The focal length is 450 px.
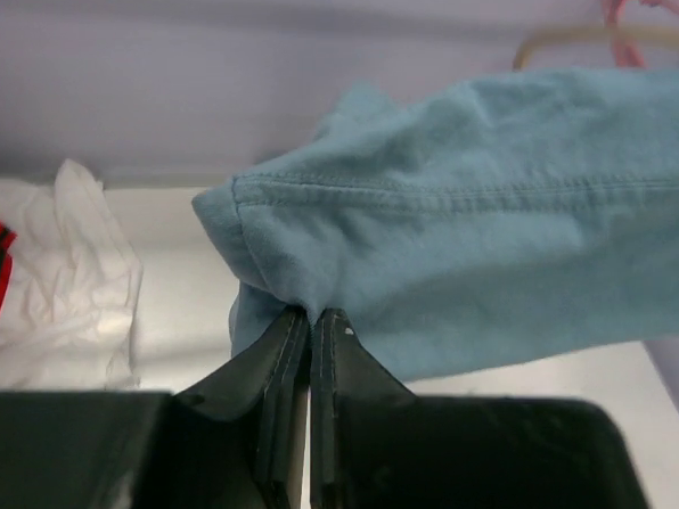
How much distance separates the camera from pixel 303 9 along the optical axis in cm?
50.0

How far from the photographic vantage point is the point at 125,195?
24.92 inches

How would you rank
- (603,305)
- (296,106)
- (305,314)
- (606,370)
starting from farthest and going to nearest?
(606,370) → (296,106) → (603,305) → (305,314)

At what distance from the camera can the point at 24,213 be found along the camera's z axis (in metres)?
0.551

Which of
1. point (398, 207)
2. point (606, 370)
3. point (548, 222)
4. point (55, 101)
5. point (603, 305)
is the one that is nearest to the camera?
point (398, 207)

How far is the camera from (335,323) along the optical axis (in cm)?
12.0

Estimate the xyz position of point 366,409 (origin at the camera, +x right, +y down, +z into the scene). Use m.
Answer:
(0.002, 0.012, 0.034)

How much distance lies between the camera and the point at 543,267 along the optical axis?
0.177 m

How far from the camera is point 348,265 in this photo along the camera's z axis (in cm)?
14.7

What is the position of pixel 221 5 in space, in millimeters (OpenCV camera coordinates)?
(-125, -265, 473)

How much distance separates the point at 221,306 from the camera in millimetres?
593

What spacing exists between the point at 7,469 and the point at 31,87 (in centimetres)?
61.2

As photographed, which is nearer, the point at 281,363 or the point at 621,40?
the point at 281,363

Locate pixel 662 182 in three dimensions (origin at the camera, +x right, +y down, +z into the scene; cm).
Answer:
(13.1, -2.9, 18.2)

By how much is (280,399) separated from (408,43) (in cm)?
59.0

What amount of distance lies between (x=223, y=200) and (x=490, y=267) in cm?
9.9

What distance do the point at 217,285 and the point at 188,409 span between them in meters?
0.594

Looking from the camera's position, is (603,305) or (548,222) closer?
(548,222)

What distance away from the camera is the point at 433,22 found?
1.824ft

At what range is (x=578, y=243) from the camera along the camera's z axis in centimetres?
17.9

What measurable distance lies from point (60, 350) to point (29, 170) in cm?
28.9

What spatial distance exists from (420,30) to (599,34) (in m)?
0.272

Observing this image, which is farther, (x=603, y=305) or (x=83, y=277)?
(x=83, y=277)
